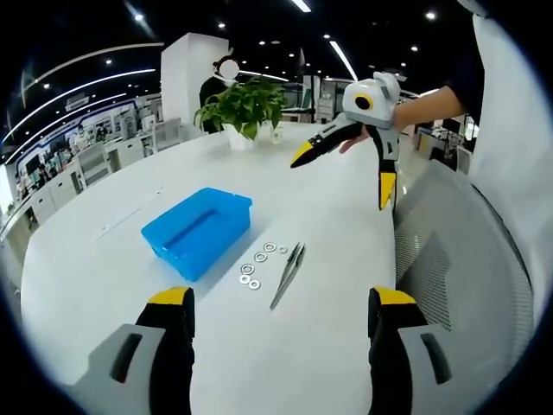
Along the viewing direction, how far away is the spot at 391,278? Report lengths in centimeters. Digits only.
22.0
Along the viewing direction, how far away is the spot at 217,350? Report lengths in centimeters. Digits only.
14.3
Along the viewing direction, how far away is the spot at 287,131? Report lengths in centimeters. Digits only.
121.4
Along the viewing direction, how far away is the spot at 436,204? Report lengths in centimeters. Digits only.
25.0
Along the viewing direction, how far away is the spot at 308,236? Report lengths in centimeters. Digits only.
30.7
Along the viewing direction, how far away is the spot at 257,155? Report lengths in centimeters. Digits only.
70.8
